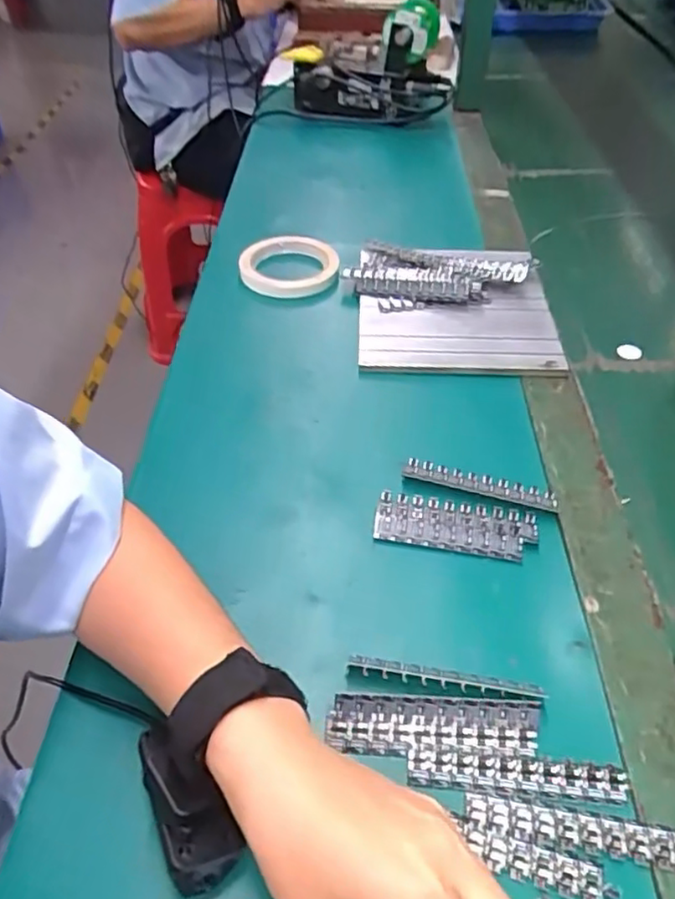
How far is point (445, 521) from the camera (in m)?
0.43
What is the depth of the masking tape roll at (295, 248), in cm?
66.8
